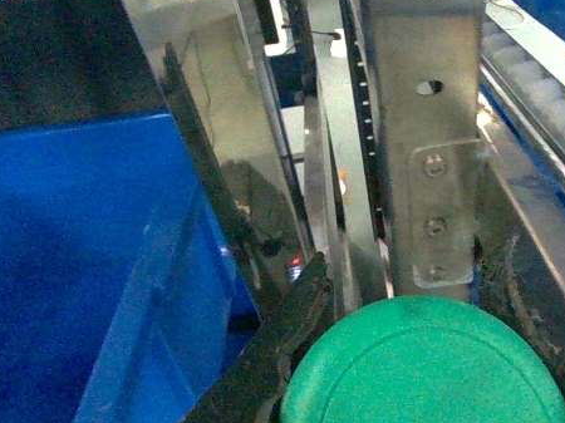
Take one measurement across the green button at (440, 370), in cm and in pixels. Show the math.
True size ~ 3.4 cm
Edge pixels: (295, 370), (548, 370)
Size in the image = 548 - 295 = 253 px
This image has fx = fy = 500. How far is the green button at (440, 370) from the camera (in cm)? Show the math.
Depth = focal length * true size / size in the image = 500 * 3.4 / 253 = 6.7 cm
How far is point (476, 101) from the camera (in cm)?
23.2
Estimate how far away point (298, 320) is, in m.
0.074
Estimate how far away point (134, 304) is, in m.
0.270
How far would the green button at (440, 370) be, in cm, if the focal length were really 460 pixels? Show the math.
Depth = focal length * true size / size in the image = 460 * 3.4 / 253 = 6.2 cm
